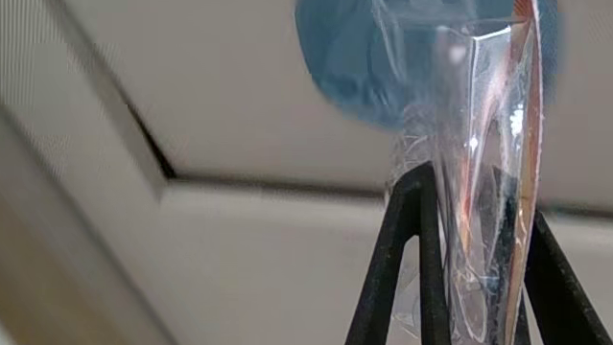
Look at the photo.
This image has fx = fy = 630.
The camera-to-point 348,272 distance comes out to 359 mm.
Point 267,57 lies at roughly 259 mm from the camera.
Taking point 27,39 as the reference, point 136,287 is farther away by 142 mm.
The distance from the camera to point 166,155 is 328 mm.
